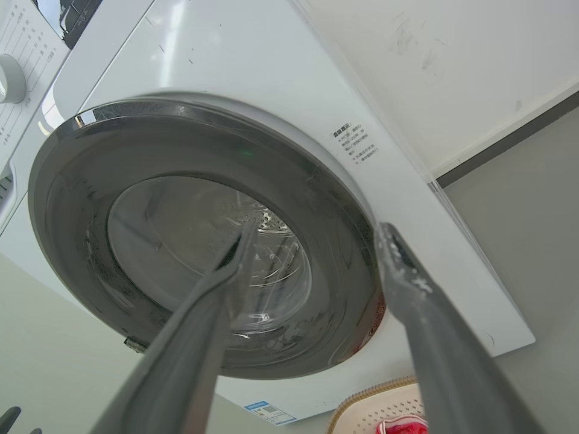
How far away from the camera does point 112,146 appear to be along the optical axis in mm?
329

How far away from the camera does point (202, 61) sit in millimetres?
305

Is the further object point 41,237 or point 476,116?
point 476,116

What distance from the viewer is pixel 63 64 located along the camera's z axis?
0.340m

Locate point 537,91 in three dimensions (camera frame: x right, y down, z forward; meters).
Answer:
(0.694, -0.353, 0.764)

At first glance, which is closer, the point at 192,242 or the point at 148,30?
the point at 148,30

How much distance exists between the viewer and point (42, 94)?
1.208 ft

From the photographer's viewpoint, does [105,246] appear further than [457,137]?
No

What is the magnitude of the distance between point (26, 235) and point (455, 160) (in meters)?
1.087

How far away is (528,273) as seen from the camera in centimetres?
58.9

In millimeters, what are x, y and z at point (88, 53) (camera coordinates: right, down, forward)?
(-217, -177, 326)

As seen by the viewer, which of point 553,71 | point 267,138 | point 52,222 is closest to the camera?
point 267,138

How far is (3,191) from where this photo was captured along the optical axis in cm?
48.0

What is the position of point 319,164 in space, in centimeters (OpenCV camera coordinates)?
(3.0, -5.2, 29.2)

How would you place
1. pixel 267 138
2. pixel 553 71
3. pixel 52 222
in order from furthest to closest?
pixel 553 71
pixel 52 222
pixel 267 138

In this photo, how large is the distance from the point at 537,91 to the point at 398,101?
0.383 meters

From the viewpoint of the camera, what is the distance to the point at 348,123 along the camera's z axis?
12.41 inches

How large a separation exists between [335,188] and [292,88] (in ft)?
0.371

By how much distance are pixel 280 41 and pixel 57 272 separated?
1.547 feet

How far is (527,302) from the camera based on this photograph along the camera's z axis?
0.551 meters

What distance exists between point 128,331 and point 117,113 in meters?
0.407

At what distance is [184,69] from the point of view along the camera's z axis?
31.3 cm

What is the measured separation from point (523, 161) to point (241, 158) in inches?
35.13
